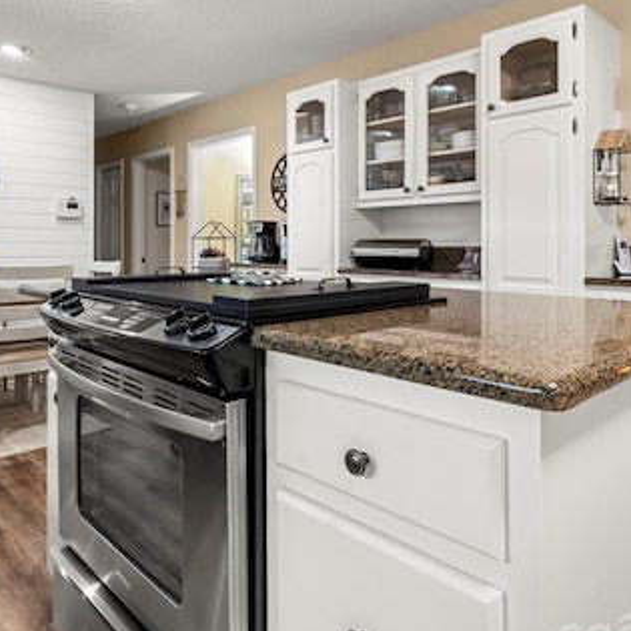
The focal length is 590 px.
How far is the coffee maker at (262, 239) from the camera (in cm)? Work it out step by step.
Edges: (264, 219), (264, 263)
Physical size: about 33.8 cm
Size in the image = 263 - 219 = 44 px
Depth = focal length * physical size / size in the image = 590 * 33.8 / 44 = 453.2 cm
